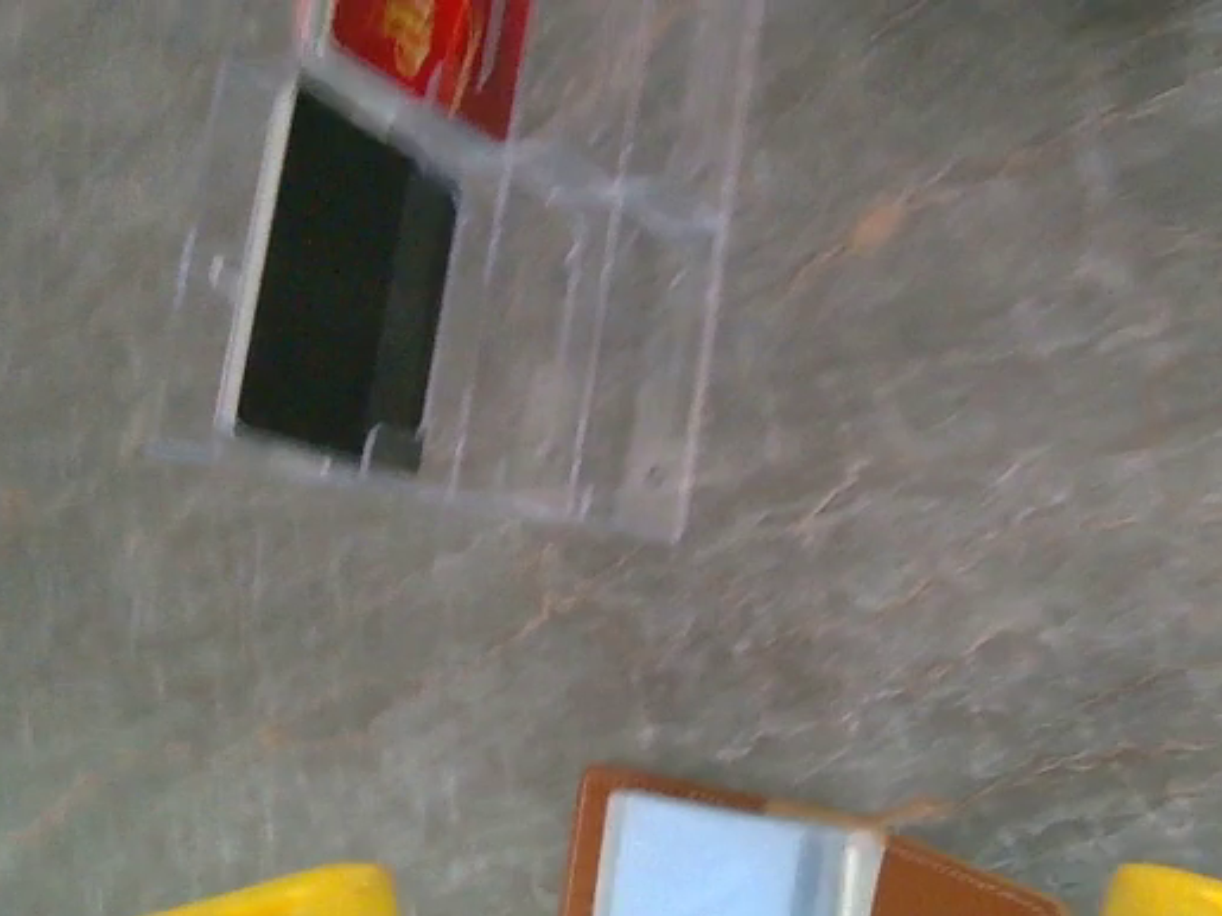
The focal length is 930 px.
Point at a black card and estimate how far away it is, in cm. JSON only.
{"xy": [335, 274], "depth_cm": 23.4}
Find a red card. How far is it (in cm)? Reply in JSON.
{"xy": [430, 43], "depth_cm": 24.4}
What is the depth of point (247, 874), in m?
0.33
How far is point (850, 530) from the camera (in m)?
0.27
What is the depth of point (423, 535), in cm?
31.6
